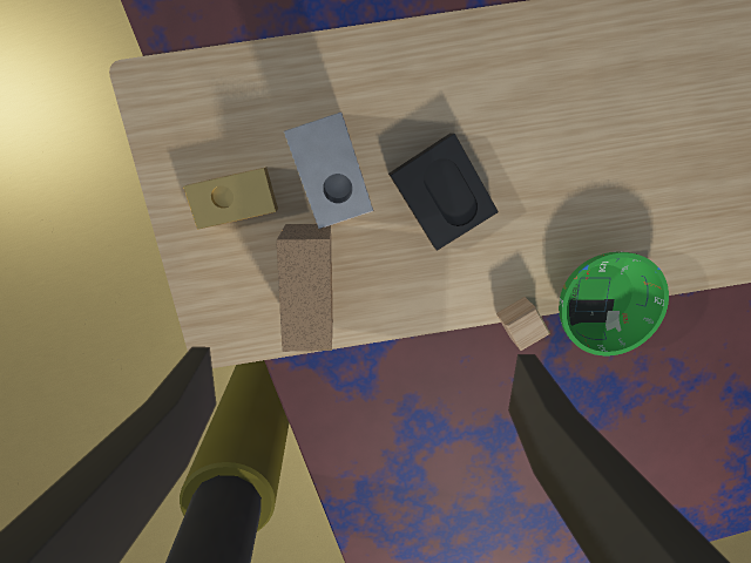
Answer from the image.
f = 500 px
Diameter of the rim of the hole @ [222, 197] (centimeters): 1.8
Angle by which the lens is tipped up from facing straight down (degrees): 18
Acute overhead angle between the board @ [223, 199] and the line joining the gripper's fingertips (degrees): 14
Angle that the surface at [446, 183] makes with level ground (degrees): 0
